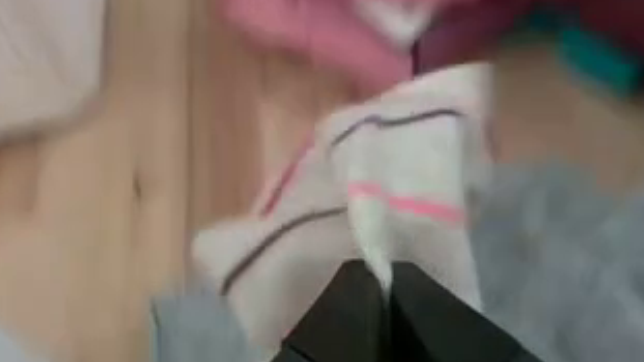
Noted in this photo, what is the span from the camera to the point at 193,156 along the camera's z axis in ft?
0.949

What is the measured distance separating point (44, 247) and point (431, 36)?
0.183 metres

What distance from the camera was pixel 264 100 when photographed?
0.295 metres

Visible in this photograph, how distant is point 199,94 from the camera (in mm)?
308

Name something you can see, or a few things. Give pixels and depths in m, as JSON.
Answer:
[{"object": "pale striped cloth", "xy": [365, 203], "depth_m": 0.118}]

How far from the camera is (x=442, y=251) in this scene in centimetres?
11.5

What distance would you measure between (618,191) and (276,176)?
0.127 meters

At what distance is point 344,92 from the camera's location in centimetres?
28.3

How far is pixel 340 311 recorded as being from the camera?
3.33 inches

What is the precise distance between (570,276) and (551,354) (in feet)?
0.074

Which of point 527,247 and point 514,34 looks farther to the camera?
point 514,34

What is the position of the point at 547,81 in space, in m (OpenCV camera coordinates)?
(0.087, -0.038, 0.257)

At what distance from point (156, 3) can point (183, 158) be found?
0.108 m

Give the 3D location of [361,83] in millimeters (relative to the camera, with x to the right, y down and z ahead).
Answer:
(16, -41, 280)

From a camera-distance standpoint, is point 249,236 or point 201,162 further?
point 201,162

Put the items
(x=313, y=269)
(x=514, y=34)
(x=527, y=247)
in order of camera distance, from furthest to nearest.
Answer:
(x=514, y=34)
(x=527, y=247)
(x=313, y=269)

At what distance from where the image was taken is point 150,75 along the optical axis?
0.325 metres

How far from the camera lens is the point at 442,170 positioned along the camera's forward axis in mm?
124
